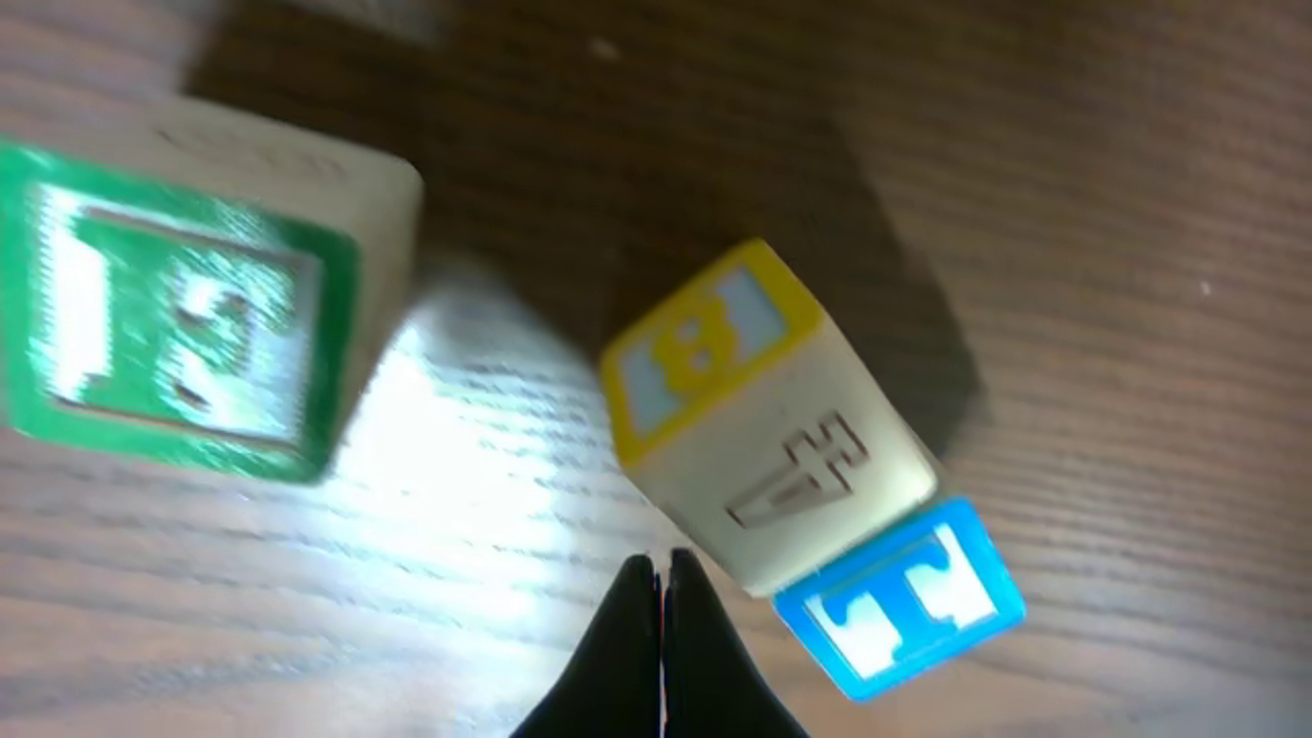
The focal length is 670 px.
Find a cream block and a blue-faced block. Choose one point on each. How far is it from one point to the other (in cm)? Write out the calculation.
Cream block: pixel (808, 472), depth ≈ 8.2 cm
Blue-faced block: pixel (900, 595), depth ≈ 9.4 cm
Difference across the image ≈ 2.5 cm
Depth difference = 9.4 − 8.2 = 1.2 cm
Straight-line distance = √(difference across the image² + depth difference²) = √(2.5² + 1.2²) = 2.8 cm
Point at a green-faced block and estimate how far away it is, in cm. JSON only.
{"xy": [177, 308], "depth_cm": 6.1}
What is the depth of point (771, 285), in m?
0.087
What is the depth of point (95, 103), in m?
0.080
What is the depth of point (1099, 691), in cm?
16.5
